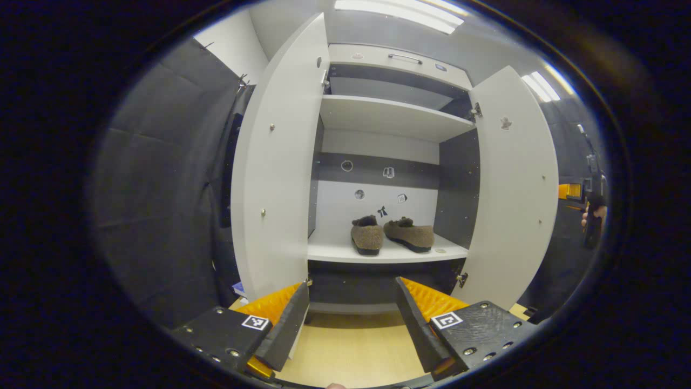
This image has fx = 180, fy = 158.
The Euclidean distance from the lone white shoe cabinet at [391, 116] to the spot at pixel [350, 142] measures 221 millimetres.
The z-distance from the camera to the spot at pixel [350, 142] is 662 millimetres.
Comparing how far the spot at pixel [459, 256] and the lone white shoe cabinet at [391, 116] are from the camera, the nearer is the spot at pixel [459, 256].
Seen from the camera, the spot at pixel [282, 271] lies at a depth of 227 millimetres.
The image puts the spot at pixel [288, 155] at a depth of 237 millimetres.
The z-distance from the camera to the spot at pixel [412, 123] is 523 millimetres.
The z-distance from the camera to the spot at pixel [266, 130] is 156 millimetres.
The spot at pixel [431, 151] appears at a camera distance of 673 millimetres.
